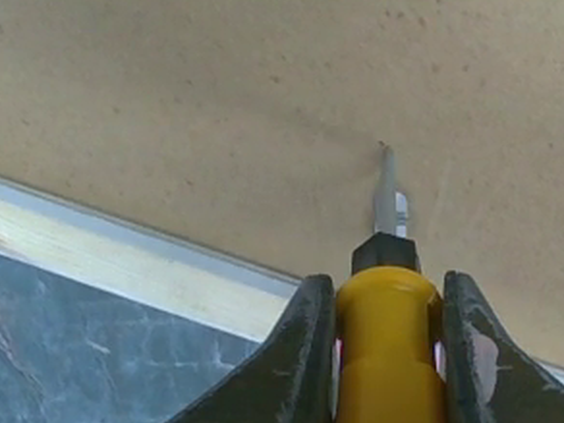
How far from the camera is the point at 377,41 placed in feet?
0.609

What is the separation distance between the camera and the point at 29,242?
0.722ft

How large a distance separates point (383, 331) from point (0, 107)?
0.139 meters

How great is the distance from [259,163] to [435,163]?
1.69 inches

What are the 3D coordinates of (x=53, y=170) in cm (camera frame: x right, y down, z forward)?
(-5.7, -1.0, 22.1)

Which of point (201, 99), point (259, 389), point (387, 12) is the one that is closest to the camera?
point (259, 389)

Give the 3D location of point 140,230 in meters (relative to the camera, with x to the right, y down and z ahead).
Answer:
(-0.035, 0.005, 0.222)

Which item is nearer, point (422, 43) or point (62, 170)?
point (422, 43)

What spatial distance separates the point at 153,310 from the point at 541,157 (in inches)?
4.65

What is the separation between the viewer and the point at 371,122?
19.5 cm

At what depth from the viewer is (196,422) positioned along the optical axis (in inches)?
3.31

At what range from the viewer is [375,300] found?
4.87 inches

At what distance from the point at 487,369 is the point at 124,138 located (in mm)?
136

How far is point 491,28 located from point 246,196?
2.89 inches

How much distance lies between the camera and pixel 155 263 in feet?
0.702

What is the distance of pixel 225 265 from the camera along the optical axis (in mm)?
214

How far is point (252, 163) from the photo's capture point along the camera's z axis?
0.207 meters

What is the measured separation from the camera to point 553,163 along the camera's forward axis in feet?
0.620

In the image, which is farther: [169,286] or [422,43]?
[169,286]

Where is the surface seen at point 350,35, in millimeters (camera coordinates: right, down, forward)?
(16, -39, 186)

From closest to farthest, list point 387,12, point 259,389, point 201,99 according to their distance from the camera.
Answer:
point 259,389, point 387,12, point 201,99

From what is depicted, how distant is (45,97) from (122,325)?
7.2 cm
